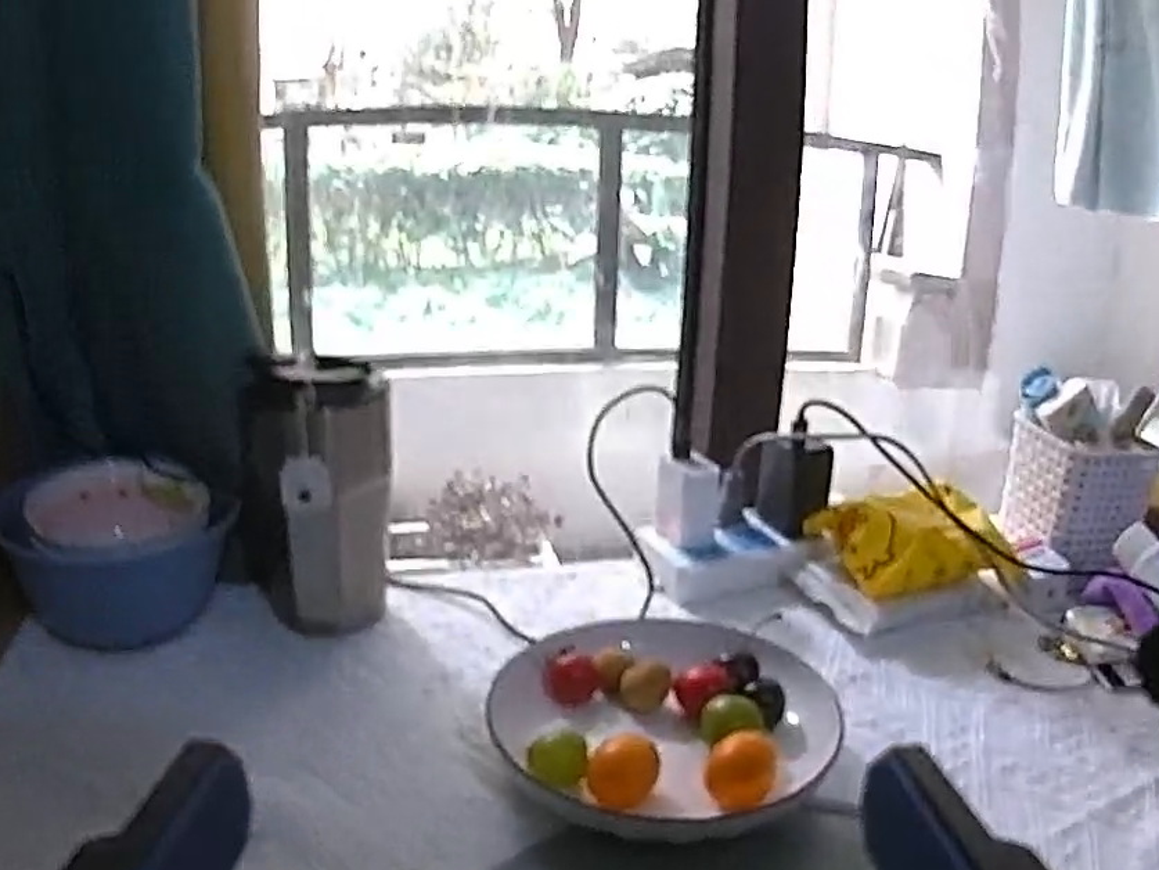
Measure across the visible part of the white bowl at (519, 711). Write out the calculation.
Actual size ~ 17.6 cm
Edges: (489, 730), (842, 730)
Size in pixels = 842 - 489 = 353 px
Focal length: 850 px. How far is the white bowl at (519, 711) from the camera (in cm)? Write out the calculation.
Distance = focal length * actual size / size in pixels = 850 * 17.6 / 353 = 42.4 cm
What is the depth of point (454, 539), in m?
1.869
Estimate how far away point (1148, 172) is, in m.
1.304
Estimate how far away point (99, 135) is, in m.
0.391
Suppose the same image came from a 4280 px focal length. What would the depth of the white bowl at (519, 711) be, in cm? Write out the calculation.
Distance = focal length * actual size / size in pixels = 4280 * 17.6 / 353 = 213.4 cm
